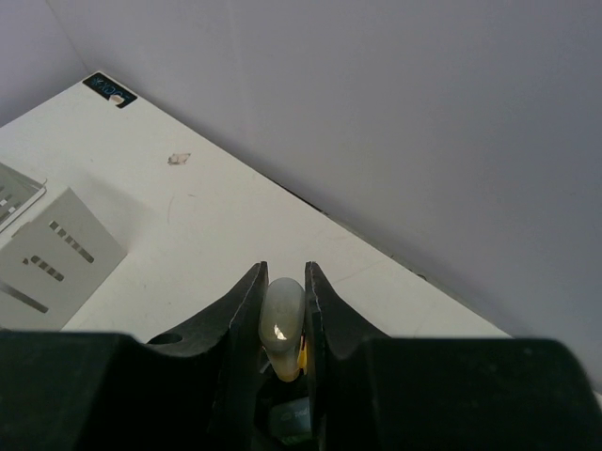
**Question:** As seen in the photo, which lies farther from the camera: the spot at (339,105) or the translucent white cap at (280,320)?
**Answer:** The spot at (339,105)

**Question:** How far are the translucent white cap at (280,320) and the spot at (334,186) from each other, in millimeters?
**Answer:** 331 millimeters

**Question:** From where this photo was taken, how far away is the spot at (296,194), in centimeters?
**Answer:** 50 centimeters

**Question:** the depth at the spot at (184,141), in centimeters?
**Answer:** 53 centimeters

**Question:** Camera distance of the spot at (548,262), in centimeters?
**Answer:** 30 centimeters

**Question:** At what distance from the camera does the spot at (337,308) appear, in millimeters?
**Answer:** 96 millimeters

